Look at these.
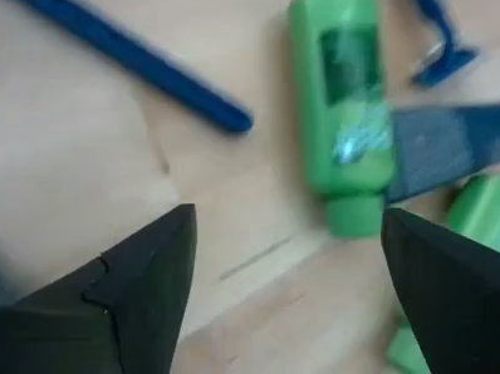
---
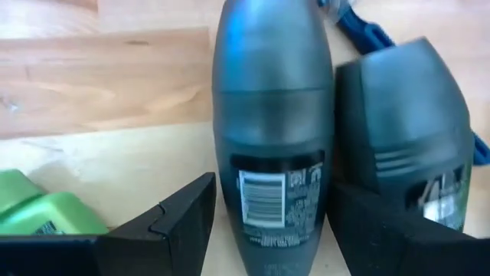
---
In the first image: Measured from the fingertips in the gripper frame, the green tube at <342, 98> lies 2.3 cm to the right, 2.2 cm up and 5.4 cm forward.
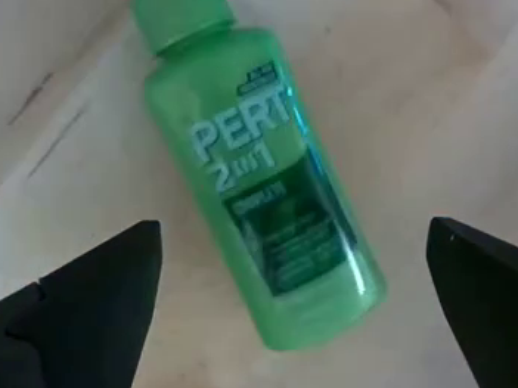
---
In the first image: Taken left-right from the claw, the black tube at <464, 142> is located 8.6 cm to the right.
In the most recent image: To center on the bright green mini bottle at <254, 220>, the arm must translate left.
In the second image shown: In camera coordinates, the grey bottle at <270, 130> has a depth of 8.0 cm.
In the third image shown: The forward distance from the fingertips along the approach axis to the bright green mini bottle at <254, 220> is 0.7 cm.
